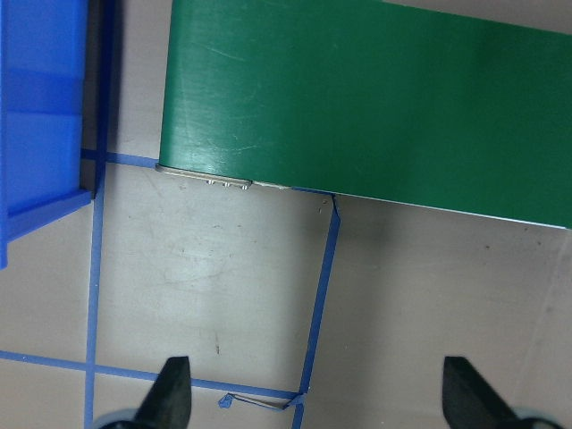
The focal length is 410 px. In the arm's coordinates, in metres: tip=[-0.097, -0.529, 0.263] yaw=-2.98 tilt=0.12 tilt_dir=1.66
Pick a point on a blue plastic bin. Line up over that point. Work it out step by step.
Blue plastic bin: at (42, 36)
Going straight down, the gripper lands at: (302, 214)
Error right in the image ≈ -0.198 m
Error up in the image ≈ 0.158 m
Image right, in the arm's axes = (cos(yaw), sin(yaw)) = (cos(-2.98), sin(-2.98)) = (-0.987, -0.161)
Image up, in the arm's axes = (-sin(yaw), cos(yaw)) = (0.161, -0.987)
Move = error right * image right + error up * image up = -0.198 * (-0.987, -0.161) + 0.158 * (0.161, -0.987) = (0.221, -0.124) m
Target = tip + move = (-0.097, -0.529) + (0.221, -0.124) = (0.124, -0.653) m
Distance to move = sqrt(0.221^2 + (-0.124)^2) = 0.253 m
Already lined up (within 0.02 m)? 0.253 >= 0.02, so no
